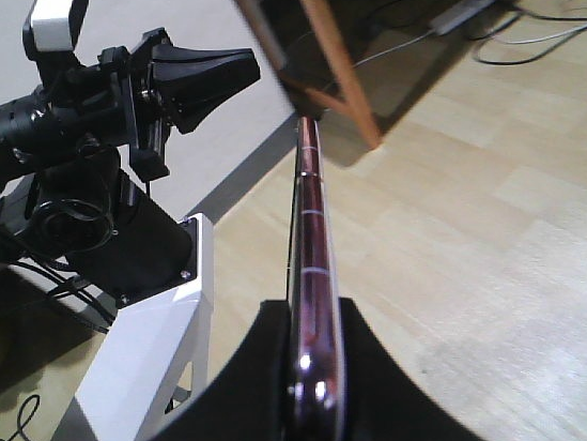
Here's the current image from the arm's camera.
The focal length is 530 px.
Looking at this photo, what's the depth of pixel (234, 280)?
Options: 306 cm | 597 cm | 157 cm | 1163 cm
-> 157 cm
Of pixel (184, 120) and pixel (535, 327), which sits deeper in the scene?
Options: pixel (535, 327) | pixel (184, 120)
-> pixel (535, 327)
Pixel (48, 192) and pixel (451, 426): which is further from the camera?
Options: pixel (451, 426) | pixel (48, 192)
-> pixel (48, 192)
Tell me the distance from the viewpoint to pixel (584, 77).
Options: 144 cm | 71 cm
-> 144 cm
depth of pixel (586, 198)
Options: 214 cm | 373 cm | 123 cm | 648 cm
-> 123 cm
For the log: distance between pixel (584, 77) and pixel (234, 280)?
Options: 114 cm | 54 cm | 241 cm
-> 114 cm
